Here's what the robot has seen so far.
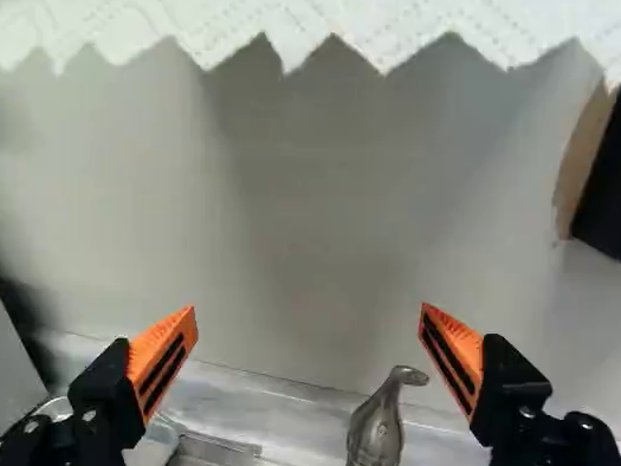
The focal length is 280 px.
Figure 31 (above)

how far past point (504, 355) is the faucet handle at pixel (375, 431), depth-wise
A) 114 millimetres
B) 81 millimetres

A) 114 millimetres

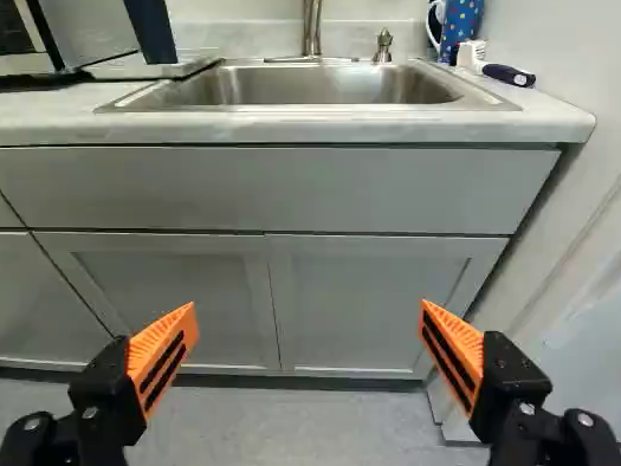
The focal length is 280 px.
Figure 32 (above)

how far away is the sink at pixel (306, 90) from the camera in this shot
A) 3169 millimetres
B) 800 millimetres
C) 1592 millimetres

B) 800 millimetres

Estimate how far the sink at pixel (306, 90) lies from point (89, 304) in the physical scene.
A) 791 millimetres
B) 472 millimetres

A) 791 millimetres

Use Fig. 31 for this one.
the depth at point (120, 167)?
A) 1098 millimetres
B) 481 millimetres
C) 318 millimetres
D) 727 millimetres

C) 318 millimetres

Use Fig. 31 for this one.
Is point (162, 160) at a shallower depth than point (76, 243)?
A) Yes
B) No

A) Yes

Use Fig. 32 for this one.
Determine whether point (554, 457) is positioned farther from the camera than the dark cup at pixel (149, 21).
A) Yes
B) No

B) No

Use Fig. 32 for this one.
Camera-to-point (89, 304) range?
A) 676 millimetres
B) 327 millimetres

A) 676 millimetres

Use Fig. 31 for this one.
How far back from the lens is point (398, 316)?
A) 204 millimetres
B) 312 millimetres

B) 312 millimetres

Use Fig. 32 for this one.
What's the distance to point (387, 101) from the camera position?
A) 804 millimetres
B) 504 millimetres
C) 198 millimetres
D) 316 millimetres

A) 804 millimetres

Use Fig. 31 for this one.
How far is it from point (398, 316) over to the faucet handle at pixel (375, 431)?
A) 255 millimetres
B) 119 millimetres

B) 119 millimetres

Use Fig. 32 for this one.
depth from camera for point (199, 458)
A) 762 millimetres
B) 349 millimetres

A) 762 millimetres

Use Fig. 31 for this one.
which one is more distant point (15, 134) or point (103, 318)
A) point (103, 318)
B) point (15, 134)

A) point (103, 318)

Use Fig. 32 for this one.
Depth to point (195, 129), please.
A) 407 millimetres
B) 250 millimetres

A) 407 millimetres

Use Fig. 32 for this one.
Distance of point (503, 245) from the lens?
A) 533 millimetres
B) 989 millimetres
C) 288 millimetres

A) 533 millimetres

